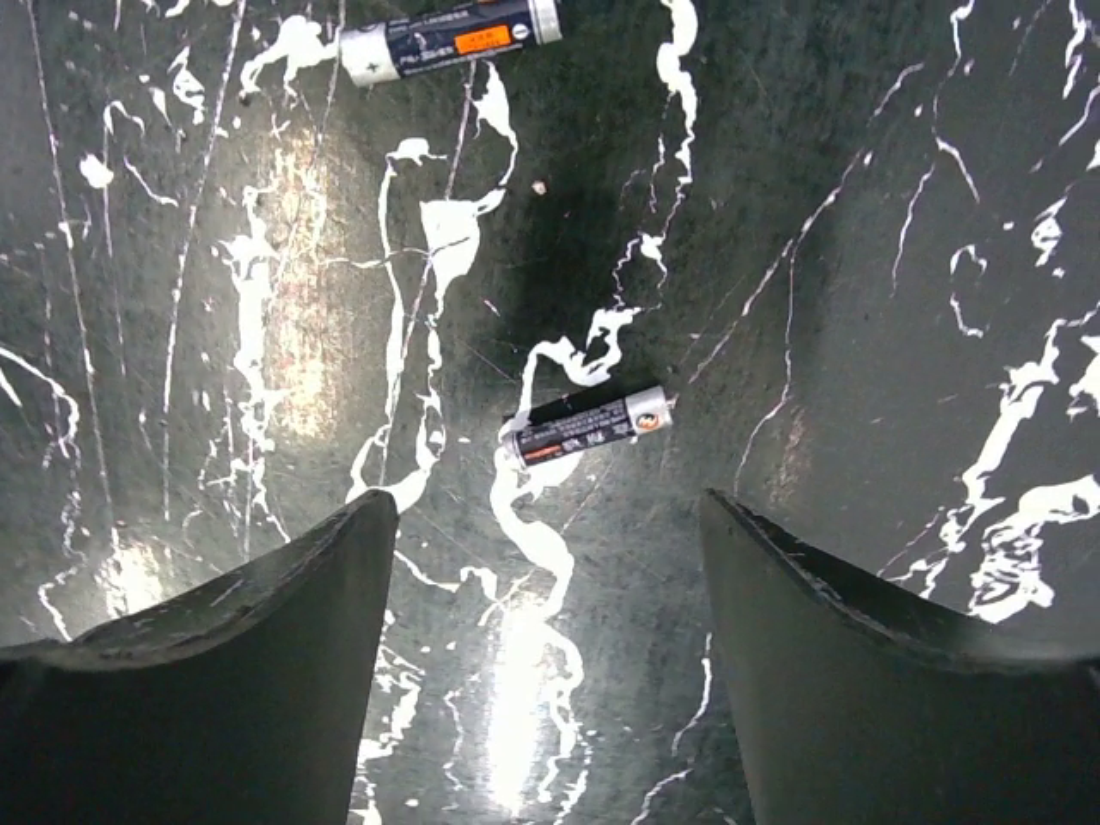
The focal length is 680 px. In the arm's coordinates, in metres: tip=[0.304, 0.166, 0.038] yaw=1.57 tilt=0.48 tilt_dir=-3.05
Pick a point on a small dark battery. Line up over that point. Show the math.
Small dark battery: at (640, 413)
Going straight down, the gripper lands at: (554, 461)
Offset right in the image ≈ 0.020 m
Offset up in the image ≈ 0.015 m
Image right, in the arm's axes = (cos(yaw), sin(yaw)) = (cos(1.57), sin(1.57)) = (0.001, 1.000)
Image up, in the arm's axes = (-sin(yaw), cos(yaw)) = (-1.000, 0.001)
Move = offset right × image right + offset up × image up = 0.020 × (0.001, 1.000) + 0.015 × (-1.000, 0.001) = (-0.015, 0.020) m
Goal = tip + move = (0.304, 0.166) + (-0.015, 0.020) = (0.289, 0.186) m
Distance to move = √((-0.015)² + 0.020²) = 0.025 m
Lined up before moving (within 0.02 m)? 0.025 ≥ 0.02, so no
